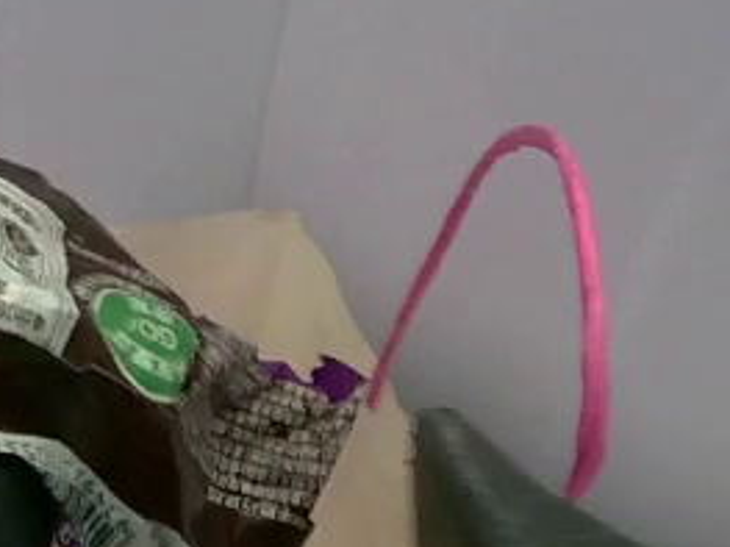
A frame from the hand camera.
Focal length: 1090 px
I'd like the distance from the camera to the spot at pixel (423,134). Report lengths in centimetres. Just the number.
59.9
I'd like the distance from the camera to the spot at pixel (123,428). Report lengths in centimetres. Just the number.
12.0
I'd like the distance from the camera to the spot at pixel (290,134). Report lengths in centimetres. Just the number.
65.8
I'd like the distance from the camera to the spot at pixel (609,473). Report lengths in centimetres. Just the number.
60.8
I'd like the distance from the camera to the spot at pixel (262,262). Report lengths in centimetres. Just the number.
29.7
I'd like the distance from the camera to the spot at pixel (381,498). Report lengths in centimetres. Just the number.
26.6
